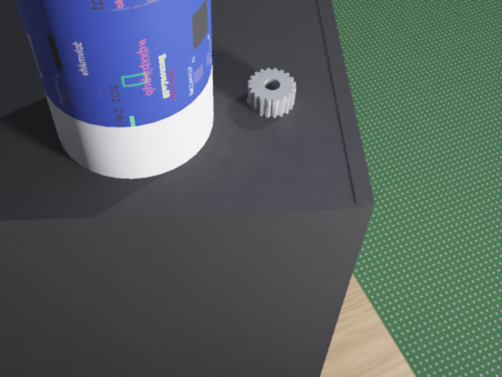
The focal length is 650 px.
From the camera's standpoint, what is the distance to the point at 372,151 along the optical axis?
2219mm

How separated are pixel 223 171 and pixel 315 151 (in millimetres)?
53

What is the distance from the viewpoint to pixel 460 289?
1.908 m

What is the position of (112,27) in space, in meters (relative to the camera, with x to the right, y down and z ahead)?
(-0.056, -0.066, 0.263)

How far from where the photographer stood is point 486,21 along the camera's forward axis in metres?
2.658

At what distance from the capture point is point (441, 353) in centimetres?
178.5

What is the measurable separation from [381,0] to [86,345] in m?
2.532

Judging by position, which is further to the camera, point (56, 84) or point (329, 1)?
point (329, 1)

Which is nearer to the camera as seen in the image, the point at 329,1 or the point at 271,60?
the point at 271,60

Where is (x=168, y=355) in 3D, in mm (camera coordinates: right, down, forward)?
(-61, 122, 473)

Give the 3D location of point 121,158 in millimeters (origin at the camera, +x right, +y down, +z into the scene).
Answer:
(-66, -15, 329)

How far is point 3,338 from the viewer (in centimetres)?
43.4

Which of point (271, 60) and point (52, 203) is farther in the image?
point (271, 60)

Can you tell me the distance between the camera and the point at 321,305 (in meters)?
0.423

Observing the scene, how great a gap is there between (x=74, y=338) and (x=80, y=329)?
0.048ft

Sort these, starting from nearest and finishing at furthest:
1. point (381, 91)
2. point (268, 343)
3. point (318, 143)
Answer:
point (318, 143), point (268, 343), point (381, 91)

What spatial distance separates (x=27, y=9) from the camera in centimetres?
27.1

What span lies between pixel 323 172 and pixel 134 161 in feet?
0.330

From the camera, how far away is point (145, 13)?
0.262 metres

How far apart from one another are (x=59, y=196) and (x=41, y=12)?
104 millimetres

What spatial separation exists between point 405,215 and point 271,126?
176.4cm

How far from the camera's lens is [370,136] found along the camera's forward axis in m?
2.260

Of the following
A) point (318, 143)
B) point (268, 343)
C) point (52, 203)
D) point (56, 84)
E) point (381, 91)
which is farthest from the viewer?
point (381, 91)
